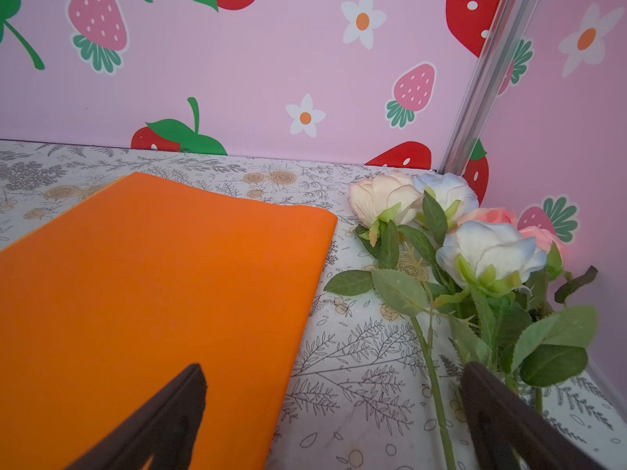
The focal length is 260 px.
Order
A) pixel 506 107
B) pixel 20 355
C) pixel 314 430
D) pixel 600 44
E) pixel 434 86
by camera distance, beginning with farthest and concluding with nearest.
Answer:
1. pixel 434 86
2. pixel 506 107
3. pixel 600 44
4. pixel 20 355
5. pixel 314 430

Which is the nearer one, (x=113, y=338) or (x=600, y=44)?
(x=113, y=338)

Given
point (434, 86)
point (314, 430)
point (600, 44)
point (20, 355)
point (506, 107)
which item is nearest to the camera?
point (314, 430)

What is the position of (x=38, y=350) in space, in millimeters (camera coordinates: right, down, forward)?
(-184, 73, 194)

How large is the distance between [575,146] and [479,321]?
0.790 feet

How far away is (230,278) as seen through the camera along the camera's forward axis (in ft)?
0.815

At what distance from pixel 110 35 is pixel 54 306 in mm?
344

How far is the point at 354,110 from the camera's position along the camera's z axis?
0.428 m

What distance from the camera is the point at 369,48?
37.7 centimetres

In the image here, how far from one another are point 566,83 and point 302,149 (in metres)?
0.361

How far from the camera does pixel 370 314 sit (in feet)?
0.760

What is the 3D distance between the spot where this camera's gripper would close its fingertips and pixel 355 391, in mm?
107

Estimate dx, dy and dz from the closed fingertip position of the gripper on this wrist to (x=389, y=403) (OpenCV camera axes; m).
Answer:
(0.046, 0.060, 0.085)

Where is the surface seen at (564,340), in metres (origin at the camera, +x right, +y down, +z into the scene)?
(0.201, 0.079, 0.198)

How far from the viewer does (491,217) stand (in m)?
0.257

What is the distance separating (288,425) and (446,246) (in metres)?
0.184

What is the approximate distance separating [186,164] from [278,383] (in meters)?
0.328

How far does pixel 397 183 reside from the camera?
0.922 feet

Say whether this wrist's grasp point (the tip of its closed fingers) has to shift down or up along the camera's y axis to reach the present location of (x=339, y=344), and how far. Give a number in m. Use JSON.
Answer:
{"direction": "down", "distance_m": 0.033}

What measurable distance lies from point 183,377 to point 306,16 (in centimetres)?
42.0

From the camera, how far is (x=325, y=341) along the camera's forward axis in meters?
0.211

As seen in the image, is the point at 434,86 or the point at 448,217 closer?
the point at 448,217

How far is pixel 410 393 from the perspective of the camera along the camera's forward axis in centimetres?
18.5

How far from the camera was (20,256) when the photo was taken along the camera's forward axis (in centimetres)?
25.1

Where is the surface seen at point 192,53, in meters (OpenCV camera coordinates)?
(-0.168, -0.240, 0.380)

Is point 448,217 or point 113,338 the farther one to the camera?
point 448,217

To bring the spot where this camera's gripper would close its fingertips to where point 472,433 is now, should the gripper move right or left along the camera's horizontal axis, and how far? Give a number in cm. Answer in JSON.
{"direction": "right", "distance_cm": 4.7}
